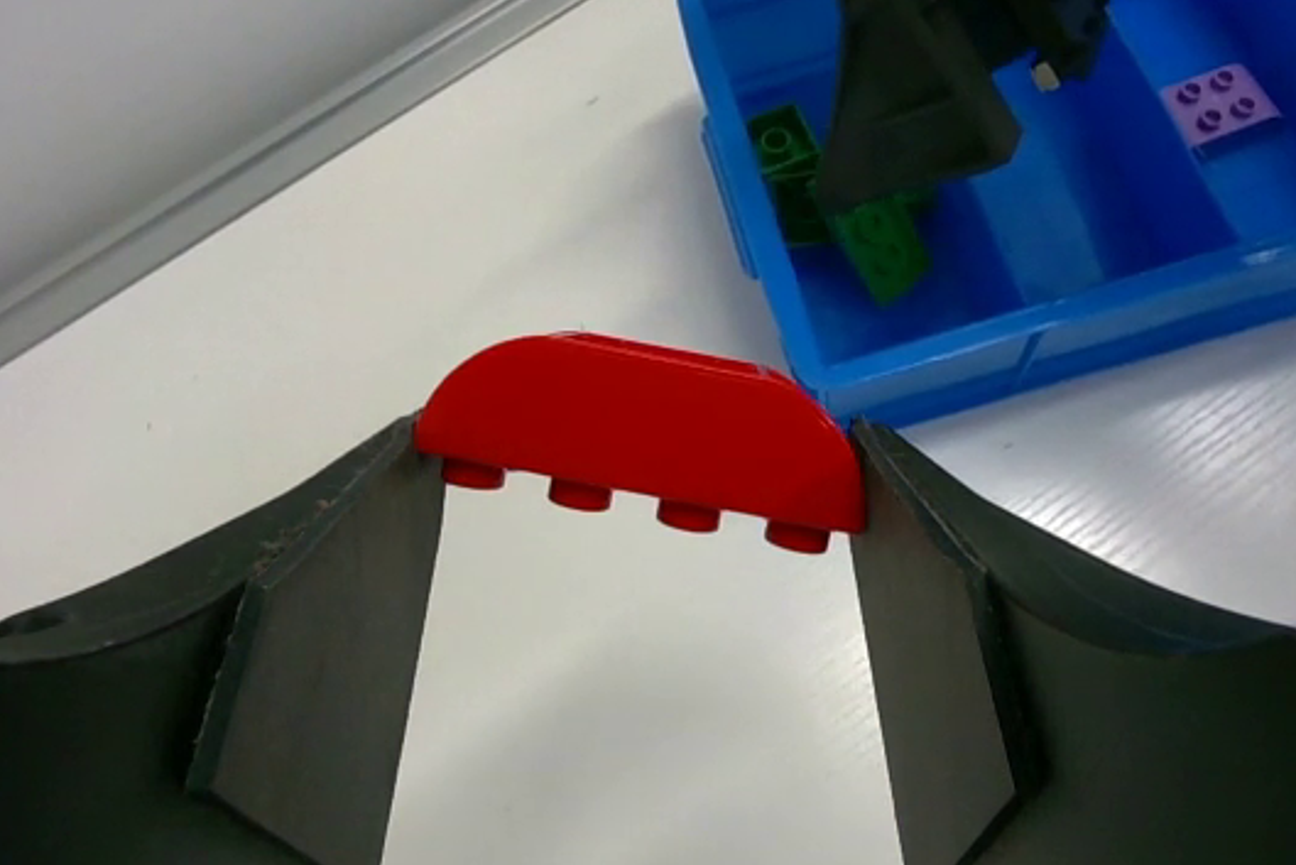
- the red curved lego located at [594, 412] maximum length: 2.3in.
- the red curved lego located at [594, 412] real width: 0.8in.
- closer: the red curved lego located at [594, 412] or the blue bin: The red curved lego.
